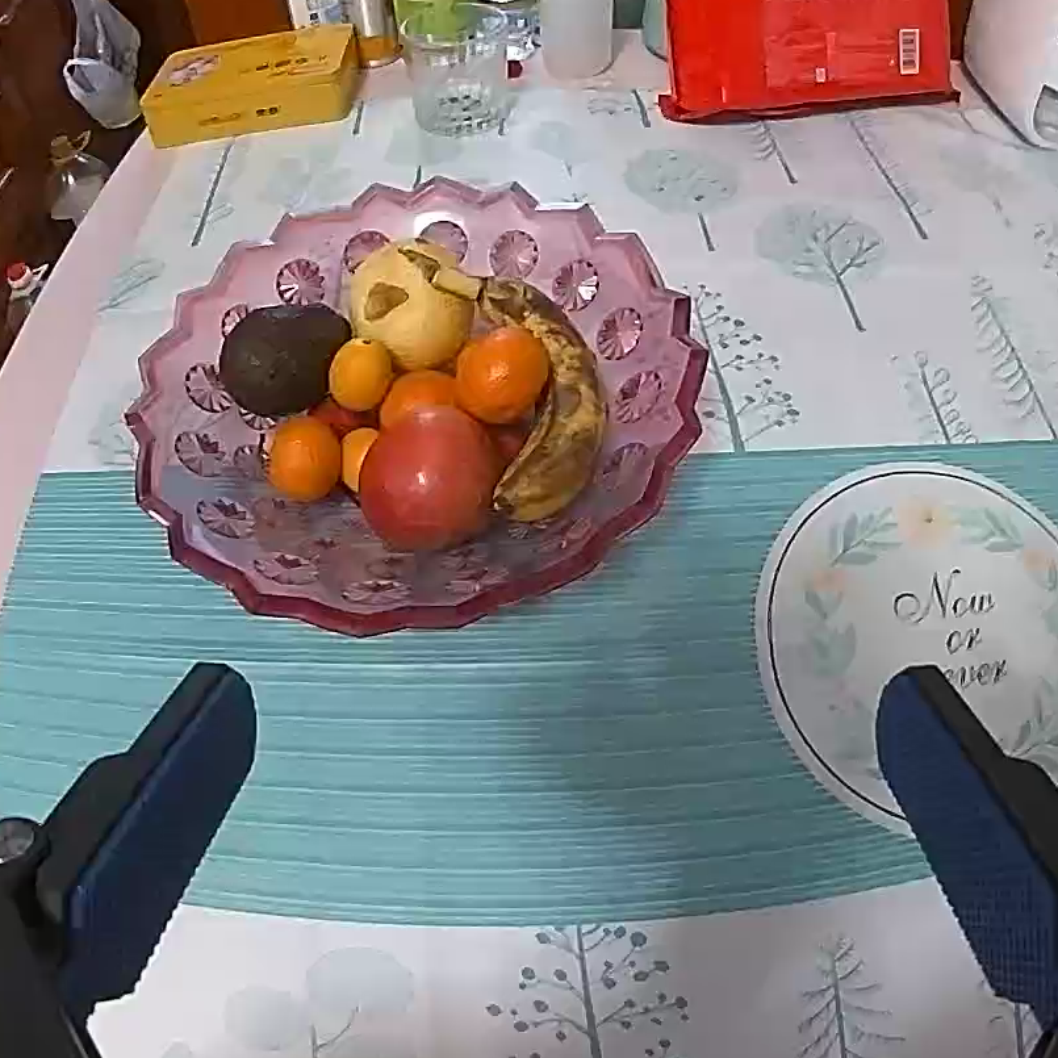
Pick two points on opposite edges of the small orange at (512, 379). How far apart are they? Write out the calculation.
Physical span ~ 4.0 cm
Edges: (463, 350), (539, 395)
Span in pixels = sqrt((539 - 463)**2 + (395 - 350)**2) = 88 px
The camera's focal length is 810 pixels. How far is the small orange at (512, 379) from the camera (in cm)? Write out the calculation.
Depth = focal length * physical span / span in pixels = 810 * 4.0 / 88 = 36.8 cm
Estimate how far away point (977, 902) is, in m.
0.077
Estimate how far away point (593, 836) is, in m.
0.312
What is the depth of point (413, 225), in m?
0.457
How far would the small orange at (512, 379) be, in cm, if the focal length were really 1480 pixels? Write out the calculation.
Depth = focal length * physical span / span in pixels = 1480 * 4.0 / 88 = 67.3 cm
